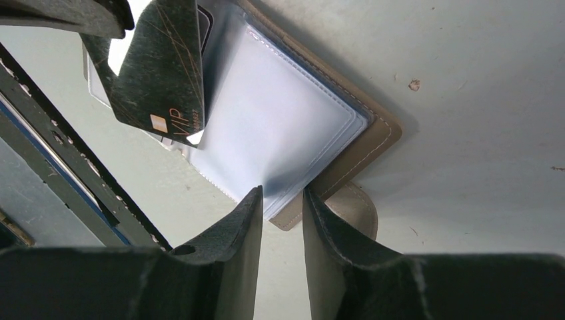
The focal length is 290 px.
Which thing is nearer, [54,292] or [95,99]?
[54,292]

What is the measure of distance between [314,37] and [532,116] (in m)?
0.078

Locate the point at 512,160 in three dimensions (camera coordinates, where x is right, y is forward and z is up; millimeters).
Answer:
(82, 103, 0)

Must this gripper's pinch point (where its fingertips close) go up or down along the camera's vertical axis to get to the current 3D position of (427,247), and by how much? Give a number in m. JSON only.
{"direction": "down", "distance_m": 0.026}

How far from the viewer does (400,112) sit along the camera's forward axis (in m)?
0.110

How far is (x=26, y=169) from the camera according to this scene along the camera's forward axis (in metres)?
0.319

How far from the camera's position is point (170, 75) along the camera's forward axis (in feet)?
0.405

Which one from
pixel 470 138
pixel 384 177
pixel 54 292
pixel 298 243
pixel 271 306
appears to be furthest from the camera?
pixel 271 306

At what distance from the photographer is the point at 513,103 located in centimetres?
9.3

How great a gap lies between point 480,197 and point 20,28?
0.914 ft

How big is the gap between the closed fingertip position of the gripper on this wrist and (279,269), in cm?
9.3

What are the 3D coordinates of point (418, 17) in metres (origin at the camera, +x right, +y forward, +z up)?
(0.042, 0.091, 0.046)

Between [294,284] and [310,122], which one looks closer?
[310,122]

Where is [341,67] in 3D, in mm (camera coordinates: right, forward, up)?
(22, 110, 36)

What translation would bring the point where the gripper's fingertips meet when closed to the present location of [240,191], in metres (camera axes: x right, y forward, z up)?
(-0.024, 0.014, -0.001)

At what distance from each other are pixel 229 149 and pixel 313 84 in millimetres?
59

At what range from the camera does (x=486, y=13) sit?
3.28 inches

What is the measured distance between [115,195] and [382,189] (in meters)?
0.241

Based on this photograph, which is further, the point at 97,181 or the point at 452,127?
the point at 97,181

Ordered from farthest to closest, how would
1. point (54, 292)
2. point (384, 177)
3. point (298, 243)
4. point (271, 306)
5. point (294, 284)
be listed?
point (271, 306)
point (294, 284)
point (298, 243)
point (384, 177)
point (54, 292)

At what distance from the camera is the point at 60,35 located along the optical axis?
171mm

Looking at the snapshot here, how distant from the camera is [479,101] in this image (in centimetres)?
9.7

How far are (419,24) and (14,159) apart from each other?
1.352 feet

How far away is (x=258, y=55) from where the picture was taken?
0.367 ft

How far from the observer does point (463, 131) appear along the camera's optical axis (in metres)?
0.104

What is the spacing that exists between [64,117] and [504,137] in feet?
0.930

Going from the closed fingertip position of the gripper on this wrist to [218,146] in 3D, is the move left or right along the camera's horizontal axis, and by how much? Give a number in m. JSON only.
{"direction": "left", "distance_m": 0.033}
